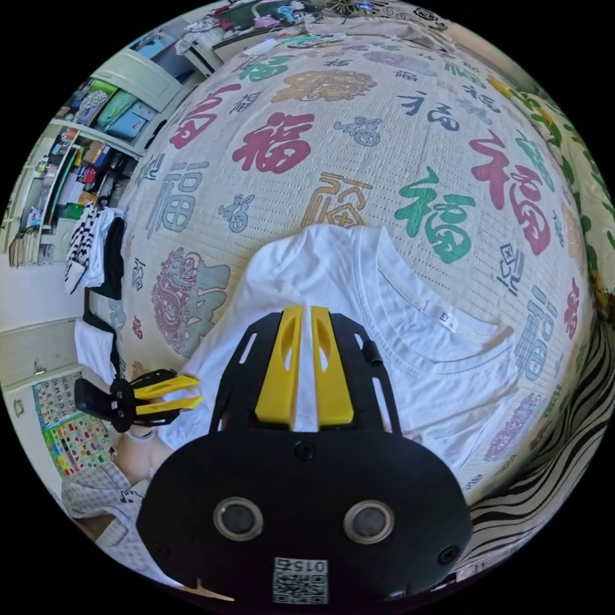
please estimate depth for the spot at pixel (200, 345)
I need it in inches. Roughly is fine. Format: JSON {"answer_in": 9}
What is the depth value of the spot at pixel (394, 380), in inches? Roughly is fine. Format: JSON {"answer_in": 7}
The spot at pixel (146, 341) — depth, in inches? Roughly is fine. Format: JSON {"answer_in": 11}
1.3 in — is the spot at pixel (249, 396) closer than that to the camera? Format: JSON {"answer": false}
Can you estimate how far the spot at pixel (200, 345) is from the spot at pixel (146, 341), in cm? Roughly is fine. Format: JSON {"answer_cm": 17}
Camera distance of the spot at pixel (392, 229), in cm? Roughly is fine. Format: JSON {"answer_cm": 16}
